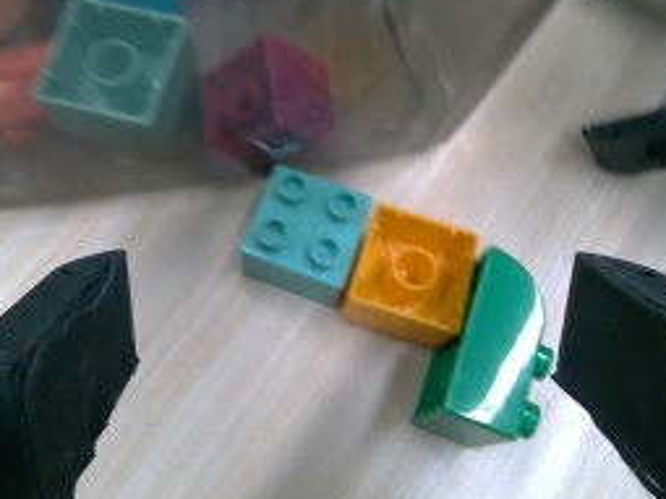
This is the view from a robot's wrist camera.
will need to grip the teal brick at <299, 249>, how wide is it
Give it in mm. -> Best guess: 32 mm.
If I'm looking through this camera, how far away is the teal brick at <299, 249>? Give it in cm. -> It's roughly 16.6 cm from the lens.
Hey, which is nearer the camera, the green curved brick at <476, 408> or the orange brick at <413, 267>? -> The green curved brick, I think.
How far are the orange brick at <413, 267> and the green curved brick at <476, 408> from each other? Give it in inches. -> Estimated: 1.8 in.
